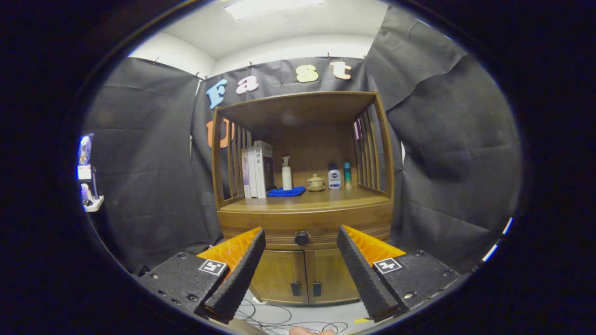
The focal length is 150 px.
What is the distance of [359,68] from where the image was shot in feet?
3.249

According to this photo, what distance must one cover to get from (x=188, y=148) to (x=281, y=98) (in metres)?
1.055

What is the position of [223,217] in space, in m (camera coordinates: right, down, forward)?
(-0.255, 0.182, 0.414)

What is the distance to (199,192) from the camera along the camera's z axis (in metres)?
1.049

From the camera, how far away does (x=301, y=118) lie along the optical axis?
0.633m

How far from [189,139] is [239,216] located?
1.078 m

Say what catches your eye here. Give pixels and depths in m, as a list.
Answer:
- cabinet [302,274]: 0.405 m
- small lidded pot [315,182]: 0.678 m
- folded blue cloth [288,193]: 0.642 m
- round dark knob [301,238]: 0.377 m

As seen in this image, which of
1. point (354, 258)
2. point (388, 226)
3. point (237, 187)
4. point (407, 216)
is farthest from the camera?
point (407, 216)

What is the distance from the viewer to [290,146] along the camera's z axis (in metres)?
0.754

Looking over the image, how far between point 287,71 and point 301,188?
45.99 inches

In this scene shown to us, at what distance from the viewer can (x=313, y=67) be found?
104.2 centimetres

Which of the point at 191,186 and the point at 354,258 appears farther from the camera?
the point at 191,186

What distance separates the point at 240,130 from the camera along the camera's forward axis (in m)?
0.631

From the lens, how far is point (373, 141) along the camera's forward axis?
1.622ft

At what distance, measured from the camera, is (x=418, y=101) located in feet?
2.031

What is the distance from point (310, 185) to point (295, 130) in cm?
32.9

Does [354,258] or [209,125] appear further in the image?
[209,125]

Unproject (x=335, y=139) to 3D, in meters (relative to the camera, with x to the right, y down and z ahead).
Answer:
(0.167, -0.174, 0.740)
